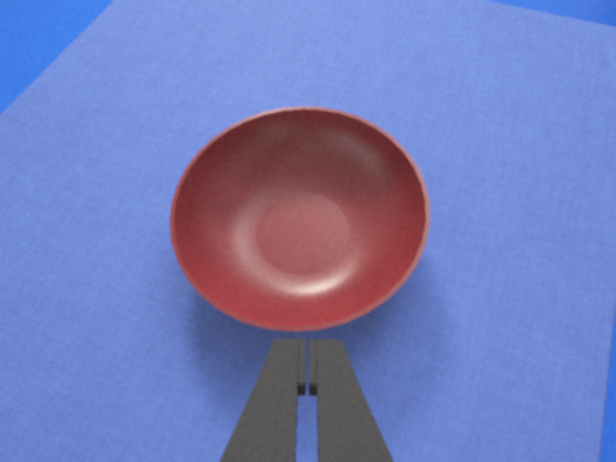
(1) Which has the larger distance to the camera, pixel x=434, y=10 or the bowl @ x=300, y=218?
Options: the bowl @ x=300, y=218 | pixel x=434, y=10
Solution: pixel x=434, y=10
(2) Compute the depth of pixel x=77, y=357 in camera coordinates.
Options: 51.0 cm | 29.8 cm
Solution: 29.8 cm
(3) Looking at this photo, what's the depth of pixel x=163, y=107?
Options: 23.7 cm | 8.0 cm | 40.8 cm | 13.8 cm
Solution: 40.8 cm
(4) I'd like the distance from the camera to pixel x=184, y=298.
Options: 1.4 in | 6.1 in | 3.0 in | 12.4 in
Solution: 12.4 in
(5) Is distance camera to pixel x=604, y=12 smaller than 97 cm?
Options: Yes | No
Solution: No
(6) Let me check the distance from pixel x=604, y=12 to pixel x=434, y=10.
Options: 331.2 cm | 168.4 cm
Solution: 168.4 cm
